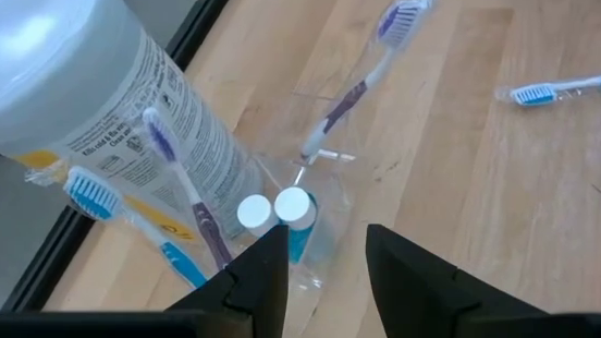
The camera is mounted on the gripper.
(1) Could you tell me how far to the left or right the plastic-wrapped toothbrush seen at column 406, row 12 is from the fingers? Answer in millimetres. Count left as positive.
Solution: -44
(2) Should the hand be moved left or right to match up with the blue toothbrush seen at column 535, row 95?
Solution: right
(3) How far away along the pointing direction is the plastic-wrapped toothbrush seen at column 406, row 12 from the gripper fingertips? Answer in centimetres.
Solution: 8.8
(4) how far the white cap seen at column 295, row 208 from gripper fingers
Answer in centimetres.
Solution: 10.5
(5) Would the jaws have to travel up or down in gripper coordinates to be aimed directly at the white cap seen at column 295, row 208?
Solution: down
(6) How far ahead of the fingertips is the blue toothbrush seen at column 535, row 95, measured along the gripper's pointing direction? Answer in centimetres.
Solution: 19.8
